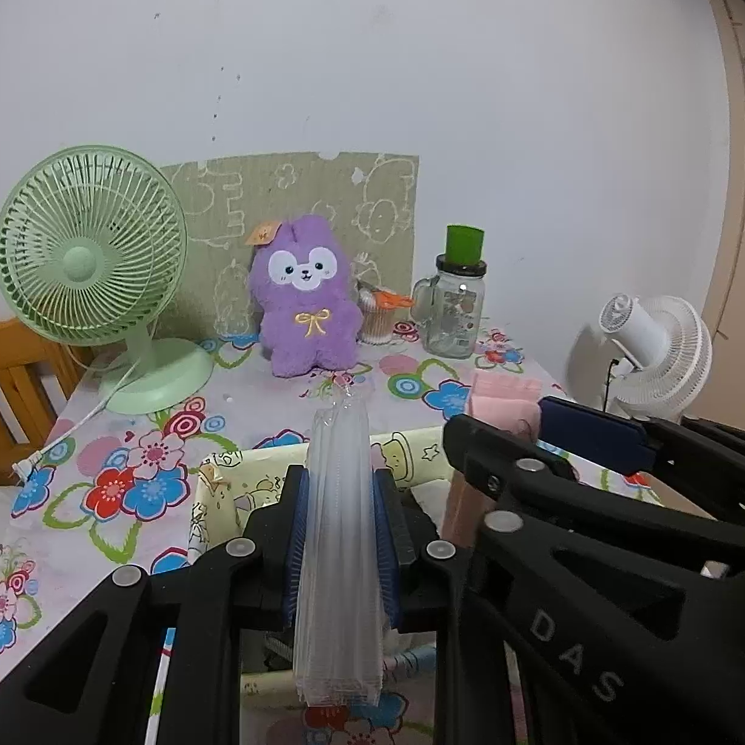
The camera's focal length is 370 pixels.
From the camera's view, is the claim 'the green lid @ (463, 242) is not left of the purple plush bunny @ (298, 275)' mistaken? no
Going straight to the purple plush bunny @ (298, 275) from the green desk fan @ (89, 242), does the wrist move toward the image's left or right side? right
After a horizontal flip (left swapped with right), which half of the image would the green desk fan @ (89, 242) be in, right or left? right
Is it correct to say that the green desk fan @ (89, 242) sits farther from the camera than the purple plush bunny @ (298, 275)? no
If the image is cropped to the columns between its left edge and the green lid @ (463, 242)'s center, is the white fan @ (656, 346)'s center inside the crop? no
